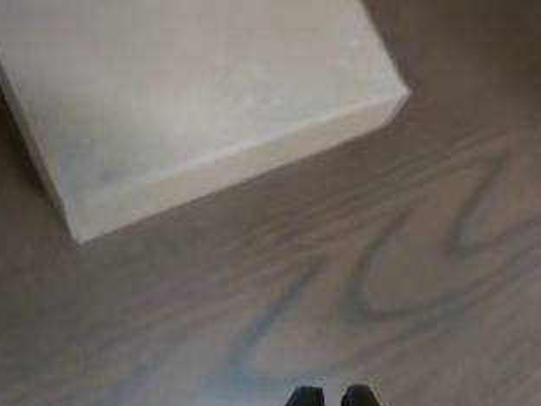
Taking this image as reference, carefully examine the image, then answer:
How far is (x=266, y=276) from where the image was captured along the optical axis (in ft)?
1.260

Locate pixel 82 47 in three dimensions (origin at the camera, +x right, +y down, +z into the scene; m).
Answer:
(-0.090, -0.075, 0.286)

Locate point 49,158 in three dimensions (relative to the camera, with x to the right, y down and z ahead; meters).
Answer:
(-0.099, -0.020, 0.267)

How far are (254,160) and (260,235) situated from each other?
0.077 meters

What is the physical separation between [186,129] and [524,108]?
0.335m

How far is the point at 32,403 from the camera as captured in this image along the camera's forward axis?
33.1cm

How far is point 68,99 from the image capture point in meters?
0.276

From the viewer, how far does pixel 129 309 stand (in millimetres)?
357

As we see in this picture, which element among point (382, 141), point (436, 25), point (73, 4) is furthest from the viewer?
point (436, 25)

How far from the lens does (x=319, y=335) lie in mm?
383

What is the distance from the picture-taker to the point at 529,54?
1.640 feet

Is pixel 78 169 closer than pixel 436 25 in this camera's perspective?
Yes

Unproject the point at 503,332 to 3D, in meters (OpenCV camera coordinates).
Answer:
(0.182, 0.101, 0.421)

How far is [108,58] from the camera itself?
28.8 cm

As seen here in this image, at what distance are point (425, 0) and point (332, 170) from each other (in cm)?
18.8

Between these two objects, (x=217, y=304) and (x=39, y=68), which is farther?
(x=217, y=304)

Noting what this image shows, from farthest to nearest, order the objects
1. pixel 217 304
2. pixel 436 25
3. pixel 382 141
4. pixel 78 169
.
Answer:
pixel 436 25 > pixel 382 141 > pixel 217 304 > pixel 78 169

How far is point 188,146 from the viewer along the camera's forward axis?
28.6cm

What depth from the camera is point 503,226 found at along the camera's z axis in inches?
17.53

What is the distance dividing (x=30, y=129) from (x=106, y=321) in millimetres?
135

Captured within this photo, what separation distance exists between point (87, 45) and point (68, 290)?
148 millimetres

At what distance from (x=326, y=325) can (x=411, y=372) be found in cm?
7.3
